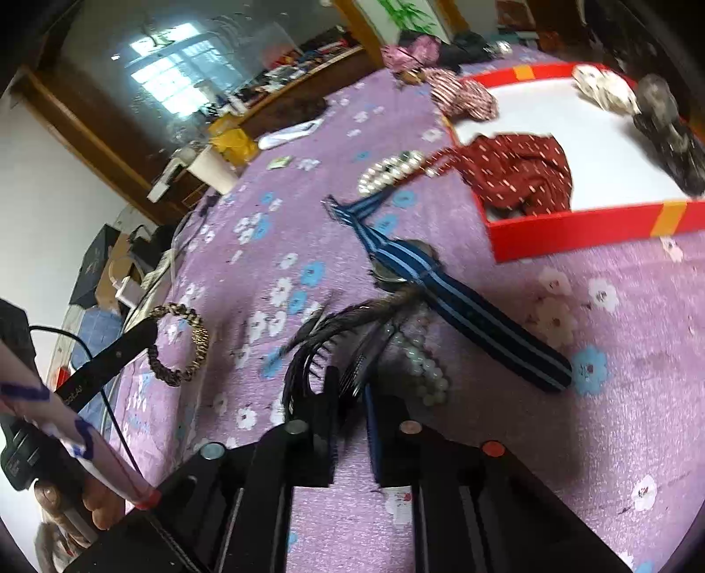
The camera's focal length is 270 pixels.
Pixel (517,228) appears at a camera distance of 10.6 cm.
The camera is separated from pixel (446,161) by 19.6 cm.
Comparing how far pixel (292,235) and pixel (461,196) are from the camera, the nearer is pixel (461,196).
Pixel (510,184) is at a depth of 10.3 cm.
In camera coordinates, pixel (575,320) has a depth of 9.7 cm.
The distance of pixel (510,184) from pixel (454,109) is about 15.1 cm.
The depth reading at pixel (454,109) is 18.8 cm.
